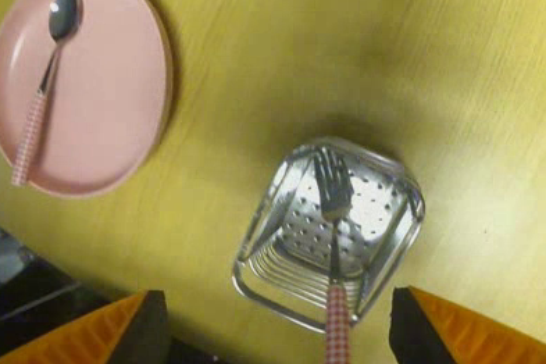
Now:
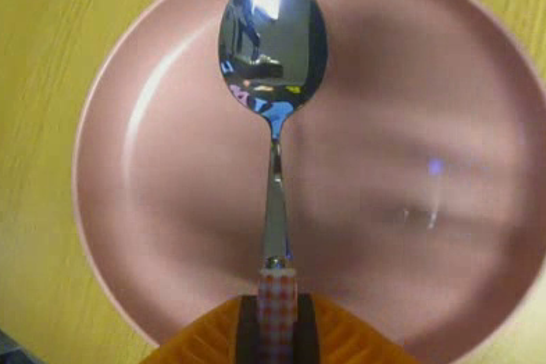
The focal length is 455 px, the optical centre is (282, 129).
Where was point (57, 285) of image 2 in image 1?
out of view
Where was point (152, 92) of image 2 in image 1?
[19, 46]
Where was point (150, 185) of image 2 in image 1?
[17, 92]
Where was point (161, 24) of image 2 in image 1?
[20, 12]
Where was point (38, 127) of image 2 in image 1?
out of view
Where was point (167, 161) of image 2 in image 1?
[24, 80]
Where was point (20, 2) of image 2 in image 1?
out of view
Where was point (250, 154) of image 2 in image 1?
[55, 75]
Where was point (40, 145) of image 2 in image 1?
out of view
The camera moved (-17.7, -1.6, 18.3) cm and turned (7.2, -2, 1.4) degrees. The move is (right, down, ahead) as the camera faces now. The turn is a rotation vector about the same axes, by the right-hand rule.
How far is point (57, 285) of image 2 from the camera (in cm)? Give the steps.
In image 1: out of view, so can't triangulate
Depth by eye ≈ 22.5 cm
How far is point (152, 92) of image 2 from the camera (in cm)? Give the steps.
In image 1: (19, 46)
Lens distortion: too large to triangulate
Depth by eye ≈ 20.9 cm
